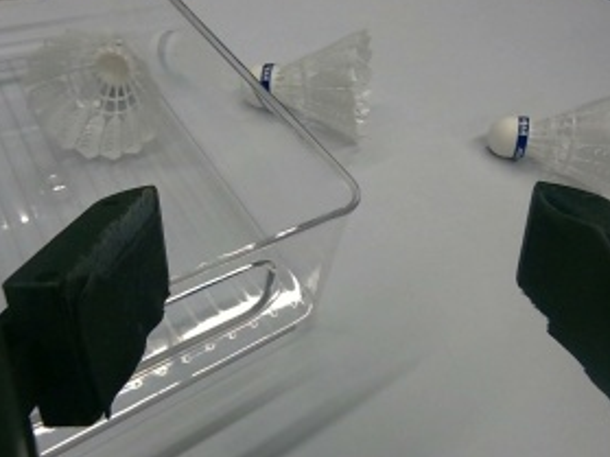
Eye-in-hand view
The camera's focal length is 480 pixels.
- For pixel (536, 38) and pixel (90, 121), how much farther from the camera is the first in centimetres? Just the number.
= 18.2
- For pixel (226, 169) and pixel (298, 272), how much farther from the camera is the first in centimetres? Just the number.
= 10.0
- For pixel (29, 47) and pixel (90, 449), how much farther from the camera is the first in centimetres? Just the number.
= 15.0
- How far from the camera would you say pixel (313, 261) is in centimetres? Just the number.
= 16.8
